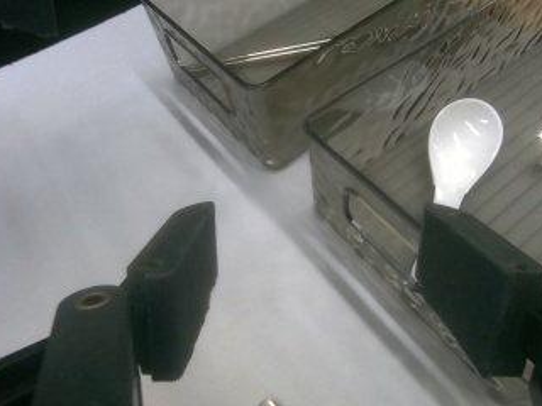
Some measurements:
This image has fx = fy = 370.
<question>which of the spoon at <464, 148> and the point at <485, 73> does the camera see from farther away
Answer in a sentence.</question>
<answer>The farther one is the point at <485, 73>.</answer>
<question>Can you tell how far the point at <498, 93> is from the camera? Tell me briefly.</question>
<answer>Approximately 26.6 cm.</answer>
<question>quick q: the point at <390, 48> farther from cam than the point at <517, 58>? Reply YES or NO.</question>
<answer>NO</answer>
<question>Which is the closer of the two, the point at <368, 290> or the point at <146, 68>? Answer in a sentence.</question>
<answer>The point at <368, 290> is closer.</answer>
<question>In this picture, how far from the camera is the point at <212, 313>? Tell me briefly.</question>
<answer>Somewhere near 21.1 cm.</answer>
